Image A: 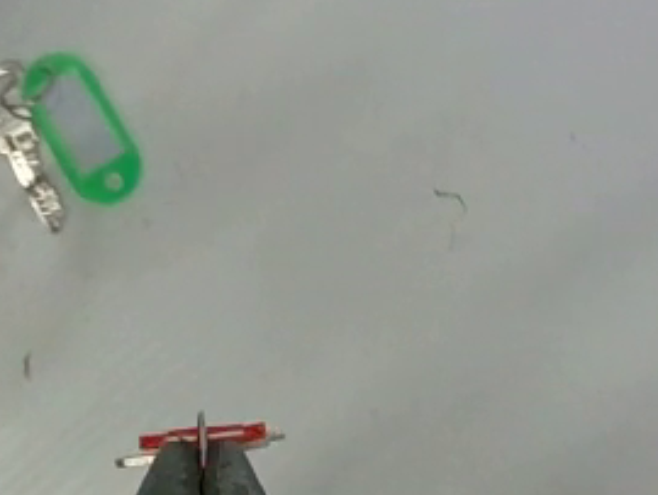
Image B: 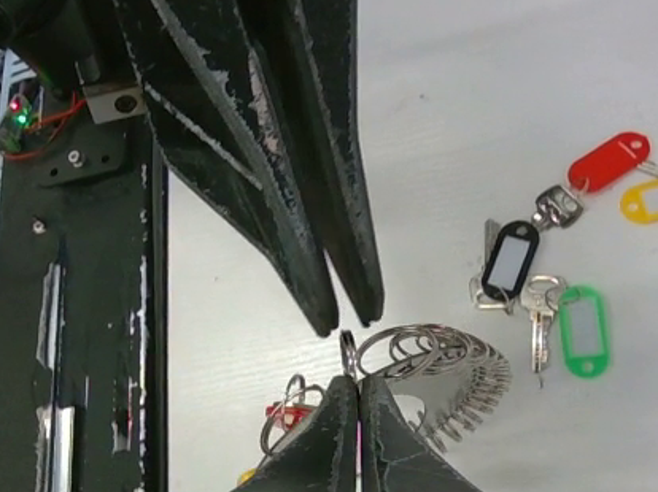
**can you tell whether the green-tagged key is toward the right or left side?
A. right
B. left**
A. right

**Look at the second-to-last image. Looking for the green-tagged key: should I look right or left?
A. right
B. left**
B. left

